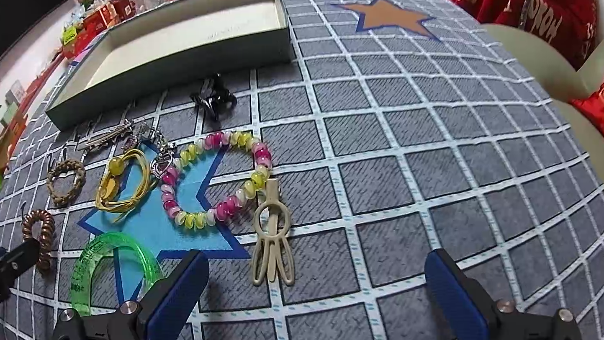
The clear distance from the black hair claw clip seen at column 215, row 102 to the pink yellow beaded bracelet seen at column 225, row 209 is 12 millimeters.
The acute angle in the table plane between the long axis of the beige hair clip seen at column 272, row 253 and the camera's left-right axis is 90 deg.
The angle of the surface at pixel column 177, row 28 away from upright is 89 deg.
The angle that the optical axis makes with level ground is 56 deg.
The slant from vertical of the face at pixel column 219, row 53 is 0 deg.
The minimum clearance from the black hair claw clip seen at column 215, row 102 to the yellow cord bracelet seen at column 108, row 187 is 53 millimeters.
